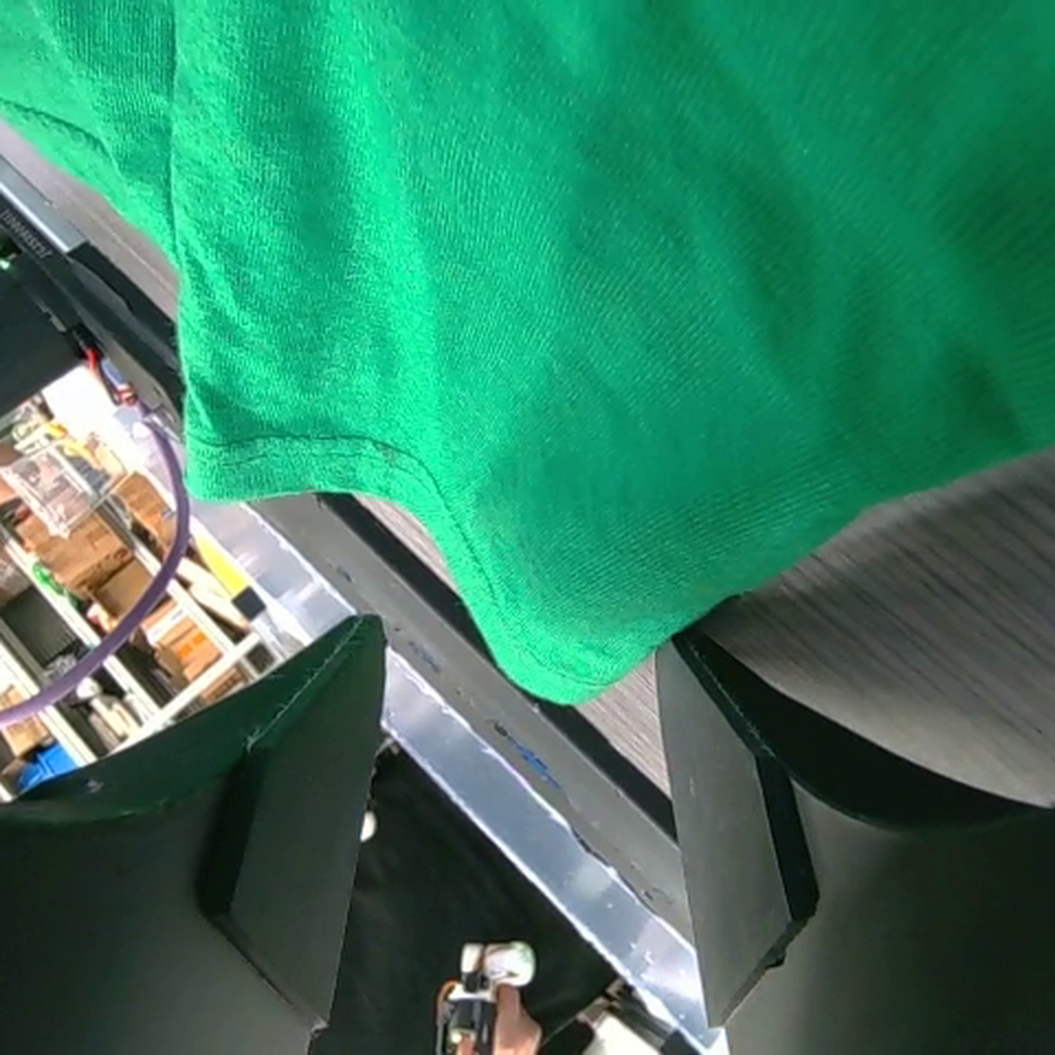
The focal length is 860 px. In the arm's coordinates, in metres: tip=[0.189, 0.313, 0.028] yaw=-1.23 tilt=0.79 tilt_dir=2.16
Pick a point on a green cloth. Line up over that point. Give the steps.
Green cloth: at (631, 286)
Spot straight below the gripper: (532, 617)
Gap right in the image ≈ 0.005 m
Gap up in the image ≈ 0.075 m
Image right, in the arm's axes = (cos(yaw), sin(yaw)) = (cos(-1.23), sin(-1.23)) = (0.334, -0.942)
Image up, in the arm's axes = (-sin(yaw), cos(yaw)) = (0.942, 0.334)
Move = gap right × image right + gap up × image up = 0.005 × (0.334, -0.942) + 0.075 × (0.942, 0.334) = (0.072, 0.020) m
New position = tip + move = (0.189, 0.313) + (0.072, 0.020) = (0.261, 0.333) m
Length of the move = √(0.072² + 0.020²) = 0.075 m
Already lined up (within 0.02 m)? 0.075 ≥ 0.02, so no
